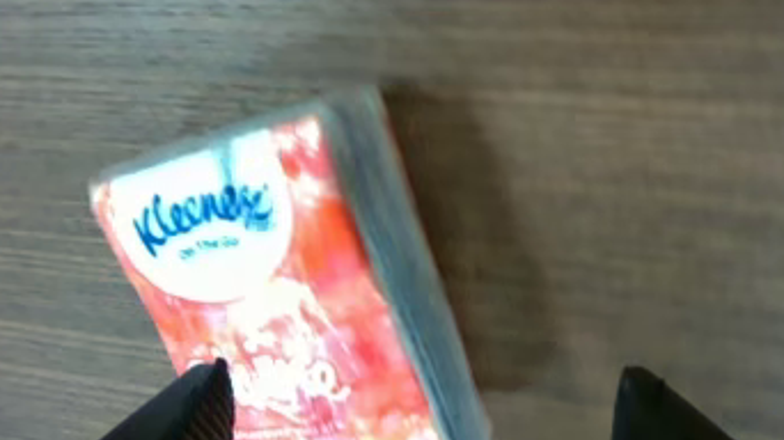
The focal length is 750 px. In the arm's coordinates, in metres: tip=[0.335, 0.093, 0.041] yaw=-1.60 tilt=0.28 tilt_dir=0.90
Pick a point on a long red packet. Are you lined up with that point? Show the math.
Long red packet: at (257, 221)
Going straight down, the gripper lands at: (485, 239)
Gap right in the image: about -0.032 m
Gap up in the image: about 0.012 m
Image right, in the arm's axes = (cos(yaw), sin(yaw)) = (cos(-1.60), sin(-1.60)) = (-0.029, -1.000)
Image up, in the arm's axes = (-sin(yaw), cos(yaw)) = (1.000, -0.029)
Move = gap right * image right + gap up * image up = -0.032 * (-0.029, -1.000) + 0.012 * (1.000, -0.029) = (0.013, 0.032) m
New position = tip + move = (0.335, 0.093) + (0.013, 0.032) = (0.348, 0.125) m
Distance to move = sqrt(0.013^2 + 0.032^2) = 0.035 m
Lined up (within 0.02 m)? 0.035 >= 0.02, so no
